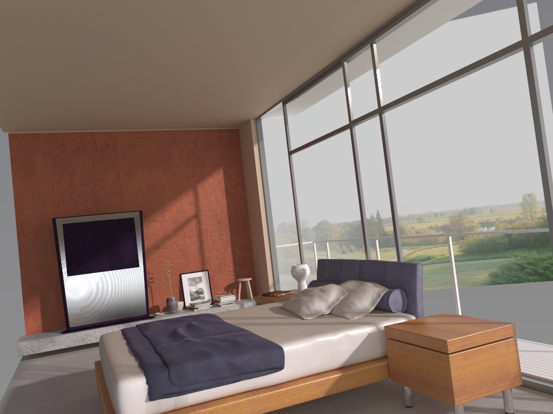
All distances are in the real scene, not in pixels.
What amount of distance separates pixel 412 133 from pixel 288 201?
7.05 meters

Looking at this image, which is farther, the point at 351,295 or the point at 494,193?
the point at 494,193

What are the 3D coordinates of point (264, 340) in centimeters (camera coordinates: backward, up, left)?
(-332, -93, 8)

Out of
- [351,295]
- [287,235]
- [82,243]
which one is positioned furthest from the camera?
[287,235]

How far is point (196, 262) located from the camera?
25.4ft

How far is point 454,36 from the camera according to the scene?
22849 millimetres

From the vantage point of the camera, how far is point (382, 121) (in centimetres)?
477

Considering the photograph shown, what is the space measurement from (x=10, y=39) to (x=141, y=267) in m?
3.76

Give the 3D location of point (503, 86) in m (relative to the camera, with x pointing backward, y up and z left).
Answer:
(-22.21, 5.60, -10.51)

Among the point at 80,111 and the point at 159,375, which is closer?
the point at 159,375

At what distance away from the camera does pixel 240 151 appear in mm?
8194

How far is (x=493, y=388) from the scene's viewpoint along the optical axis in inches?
116

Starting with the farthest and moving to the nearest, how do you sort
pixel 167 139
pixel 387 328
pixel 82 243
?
pixel 167 139 > pixel 82 243 > pixel 387 328

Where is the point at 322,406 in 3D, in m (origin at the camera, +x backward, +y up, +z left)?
(-3.53, -1.47, -0.34)

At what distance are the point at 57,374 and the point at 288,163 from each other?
66.8 feet

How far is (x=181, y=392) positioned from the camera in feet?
9.52

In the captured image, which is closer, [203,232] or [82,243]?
[82,243]

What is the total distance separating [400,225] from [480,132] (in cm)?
572

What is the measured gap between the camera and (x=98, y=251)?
677 cm

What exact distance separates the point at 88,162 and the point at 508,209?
20.1 m

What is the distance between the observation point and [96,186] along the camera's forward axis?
7.24 m

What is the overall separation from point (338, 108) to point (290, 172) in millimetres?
18370

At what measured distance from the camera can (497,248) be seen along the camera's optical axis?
22173 mm
